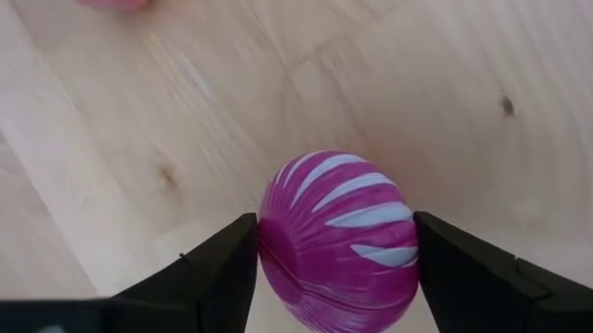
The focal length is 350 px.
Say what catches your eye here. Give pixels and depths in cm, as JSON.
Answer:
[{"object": "striped magenta ball", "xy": [340, 245], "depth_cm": 8.6}]

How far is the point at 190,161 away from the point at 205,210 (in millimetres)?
22

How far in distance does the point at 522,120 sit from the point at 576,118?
15 millimetres

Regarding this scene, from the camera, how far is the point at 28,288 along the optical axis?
19.7 centimetres

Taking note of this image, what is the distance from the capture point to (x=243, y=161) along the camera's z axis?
0.14m

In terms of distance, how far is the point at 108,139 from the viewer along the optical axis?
15.8cm

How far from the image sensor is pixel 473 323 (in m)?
0.07

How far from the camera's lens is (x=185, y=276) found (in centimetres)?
6.6

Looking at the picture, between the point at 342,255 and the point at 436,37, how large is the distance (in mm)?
76

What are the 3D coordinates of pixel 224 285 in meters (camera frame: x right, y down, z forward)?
(-0.015, 0.024, 0.072)

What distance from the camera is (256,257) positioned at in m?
0.10

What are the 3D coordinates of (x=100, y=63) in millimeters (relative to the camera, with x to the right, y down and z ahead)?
(-84, -44, 150)

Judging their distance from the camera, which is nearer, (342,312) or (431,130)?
(342,312)

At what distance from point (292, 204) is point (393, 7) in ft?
0.24

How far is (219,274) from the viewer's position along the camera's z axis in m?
0.07

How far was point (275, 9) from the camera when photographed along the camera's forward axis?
0.12 m

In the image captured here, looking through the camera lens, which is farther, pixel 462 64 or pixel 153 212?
pixel 153 212
